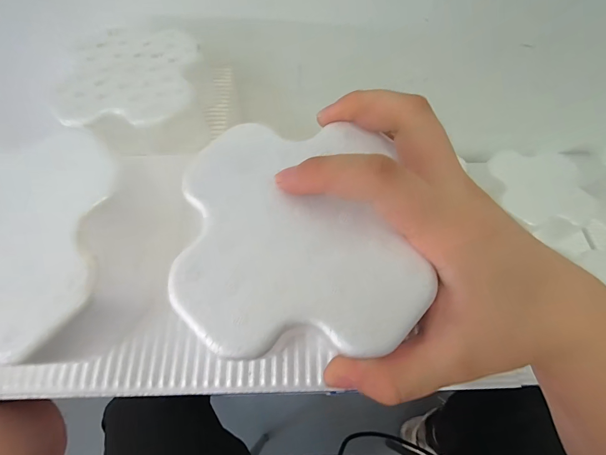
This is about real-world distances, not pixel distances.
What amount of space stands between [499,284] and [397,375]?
2.24 inches

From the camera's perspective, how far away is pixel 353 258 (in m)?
0.14

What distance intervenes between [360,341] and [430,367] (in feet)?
0.11

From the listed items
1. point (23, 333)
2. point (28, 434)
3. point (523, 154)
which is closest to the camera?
point (23, 333)

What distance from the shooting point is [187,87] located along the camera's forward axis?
26.1 cm

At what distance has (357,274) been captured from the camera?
137mm

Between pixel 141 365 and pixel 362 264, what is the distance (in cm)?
13.2

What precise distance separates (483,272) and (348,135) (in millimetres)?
90

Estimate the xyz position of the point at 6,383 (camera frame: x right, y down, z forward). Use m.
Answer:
(-0.157, 0.083, 0.169)

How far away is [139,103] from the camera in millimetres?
250

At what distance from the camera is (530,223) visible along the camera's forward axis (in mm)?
391

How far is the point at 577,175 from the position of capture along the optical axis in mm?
424

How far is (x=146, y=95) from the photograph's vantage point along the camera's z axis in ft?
0.83

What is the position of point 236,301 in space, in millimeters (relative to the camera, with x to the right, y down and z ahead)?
(-28, 31, 134)

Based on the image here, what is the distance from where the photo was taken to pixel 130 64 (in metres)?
0.27

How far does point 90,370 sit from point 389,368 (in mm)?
157

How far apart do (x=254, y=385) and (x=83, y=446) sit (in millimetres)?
457

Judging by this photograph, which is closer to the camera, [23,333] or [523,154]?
[23,333]

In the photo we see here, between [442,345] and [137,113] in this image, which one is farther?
[137,113]

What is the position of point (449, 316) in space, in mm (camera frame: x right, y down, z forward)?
(63, 39, 138)

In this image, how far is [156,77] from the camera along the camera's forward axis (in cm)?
26.1

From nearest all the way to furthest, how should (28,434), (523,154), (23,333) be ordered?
(23,333), (28,434), (523,154)
